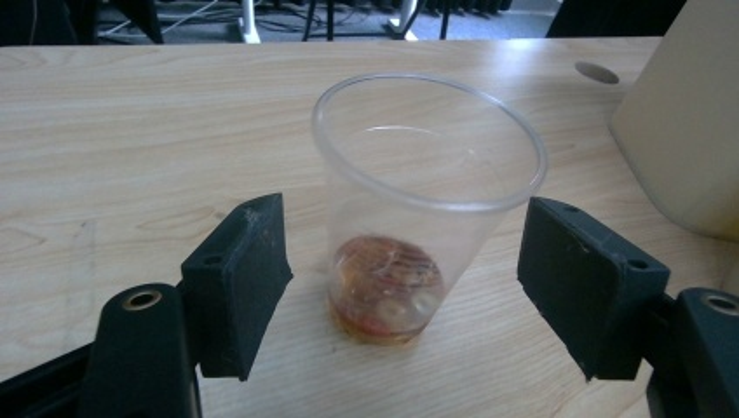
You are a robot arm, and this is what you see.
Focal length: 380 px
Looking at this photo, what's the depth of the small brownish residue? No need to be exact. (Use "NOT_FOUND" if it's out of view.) 136 millimetres
